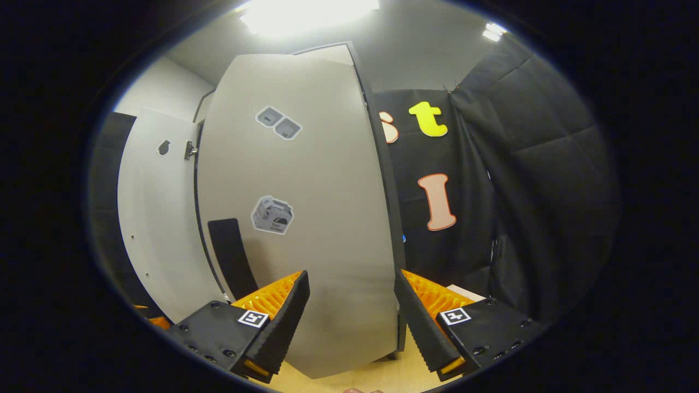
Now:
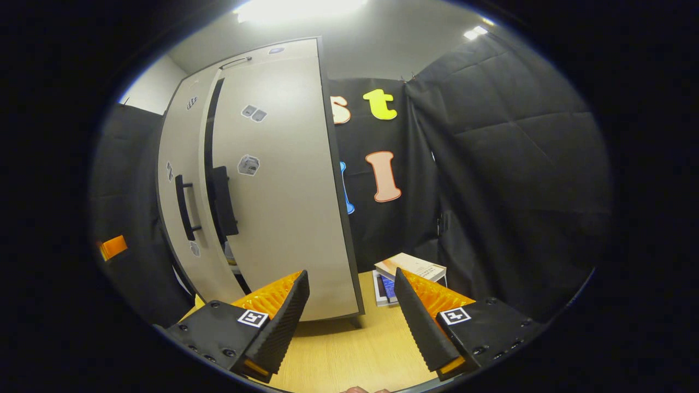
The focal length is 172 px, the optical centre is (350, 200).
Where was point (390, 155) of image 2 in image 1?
[444, 178]
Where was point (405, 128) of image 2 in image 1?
[457, 145]
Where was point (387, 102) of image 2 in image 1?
[436, 117]
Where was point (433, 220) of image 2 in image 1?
[488, 249]
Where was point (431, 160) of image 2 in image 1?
[488, 182]
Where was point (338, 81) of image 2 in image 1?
[381, 94]
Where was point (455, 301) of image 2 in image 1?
on the gripper
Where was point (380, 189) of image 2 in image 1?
[433, 217]
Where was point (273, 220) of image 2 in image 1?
[313, 276]
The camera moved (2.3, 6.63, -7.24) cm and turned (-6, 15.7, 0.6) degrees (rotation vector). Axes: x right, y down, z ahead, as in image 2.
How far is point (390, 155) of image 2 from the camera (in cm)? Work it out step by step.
Match in image 1: (444, 178)
Lens distortion: too large to triangulate
Depth by eye ≈ 91.7 cm
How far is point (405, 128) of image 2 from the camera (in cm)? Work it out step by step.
Match in image 1: (457, 145)
Lens distortion: too large to triangulate
Depth by eye ≈ 95.1 cm
